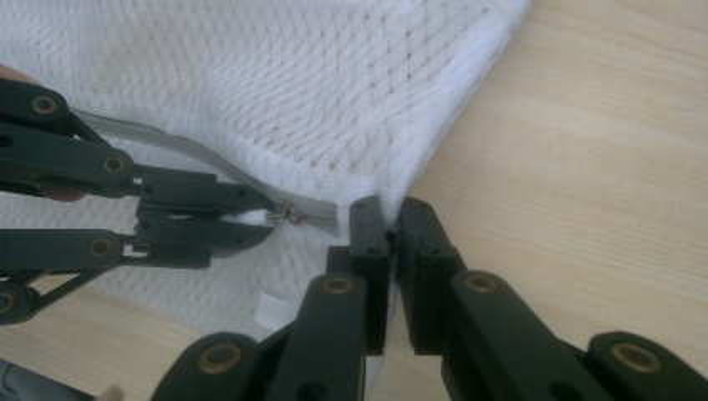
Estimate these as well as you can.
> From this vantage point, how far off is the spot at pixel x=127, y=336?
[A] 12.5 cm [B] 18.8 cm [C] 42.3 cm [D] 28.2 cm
[B] 18.8 cm
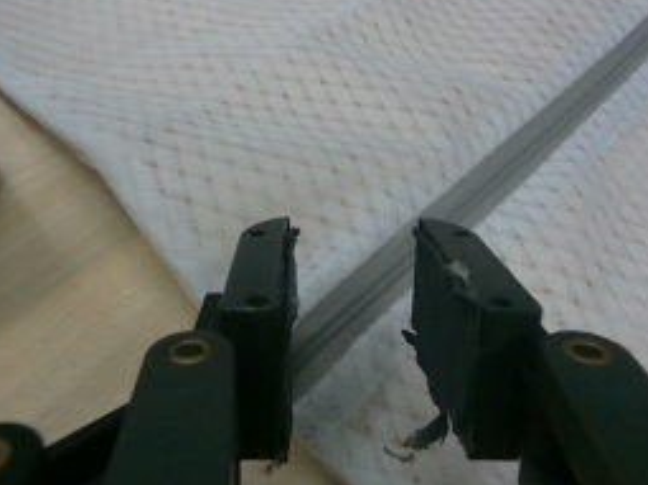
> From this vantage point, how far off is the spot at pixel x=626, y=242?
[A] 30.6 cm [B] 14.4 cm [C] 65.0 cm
[B] 14.4 cm
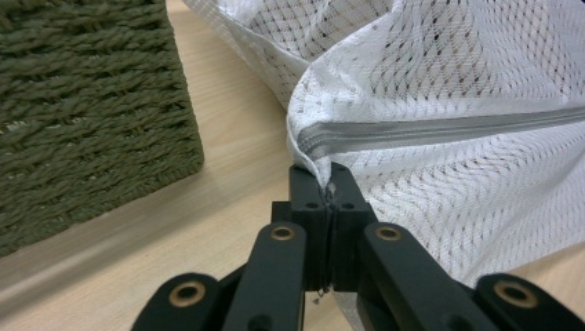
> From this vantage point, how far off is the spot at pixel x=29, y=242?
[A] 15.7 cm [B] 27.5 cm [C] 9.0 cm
[A] 15.7 cm
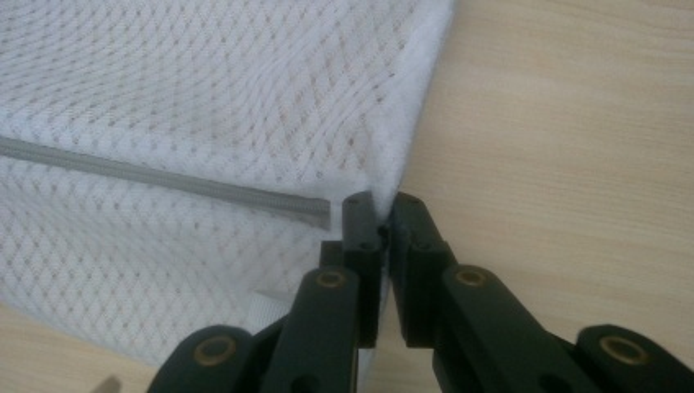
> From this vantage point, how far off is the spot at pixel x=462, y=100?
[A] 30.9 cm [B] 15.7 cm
[B] 15.7 cm
